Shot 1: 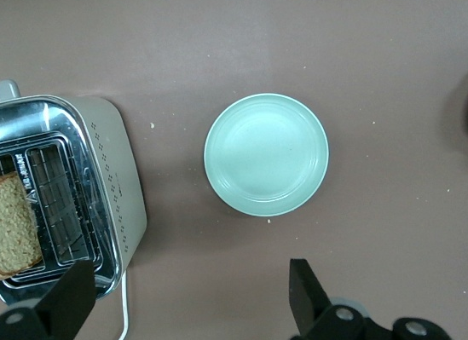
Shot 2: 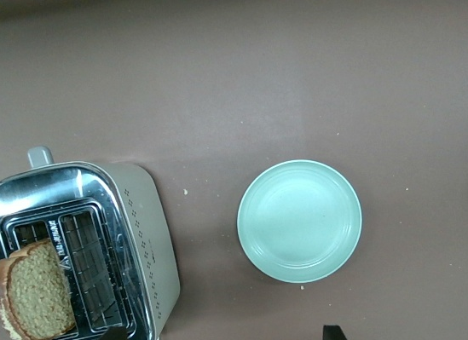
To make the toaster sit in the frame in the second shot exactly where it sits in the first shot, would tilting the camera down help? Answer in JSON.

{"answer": "yes"}

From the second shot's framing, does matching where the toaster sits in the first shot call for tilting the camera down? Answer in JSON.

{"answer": "yes"}

